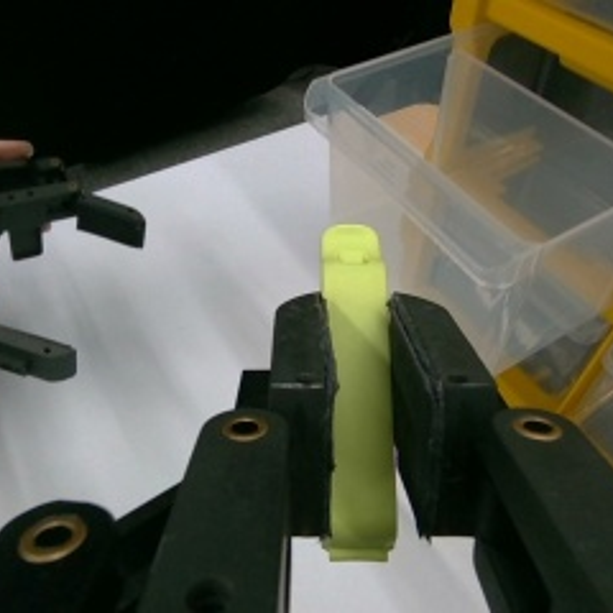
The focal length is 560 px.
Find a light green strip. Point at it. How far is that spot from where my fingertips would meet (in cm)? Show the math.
Where the fingertips would meet: pixel (351, 338), depth ≈ 11.2 cm
Light green strip: pixel (351, 264), depth ≈ 9.8 cm
Ahead = object depth - fingertip depth = 9.8 - 11.2 = -1.4 cm
Right of the fingertips ≈ -0.1 cm
Down from the fingertips ≈ -1.4 cm
Distance = √(ahead² + right² + down²) = √((-1.4)² + (-0.1)² + (-1.4)²) = 2.0 cm
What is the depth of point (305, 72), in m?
1.65
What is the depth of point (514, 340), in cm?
20.6
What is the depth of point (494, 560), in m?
0.07
